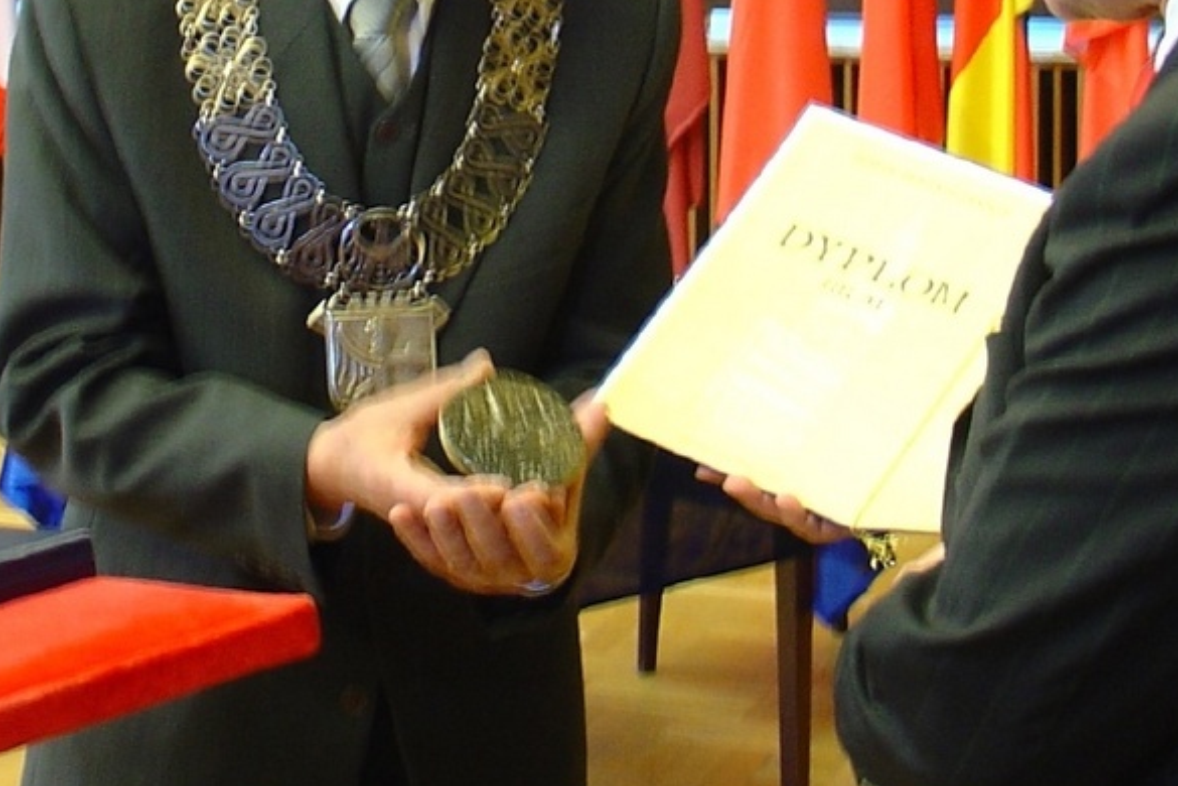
What's the actual width across the yellow diploma folder? Answer: I'd put it at 0.25 metres.
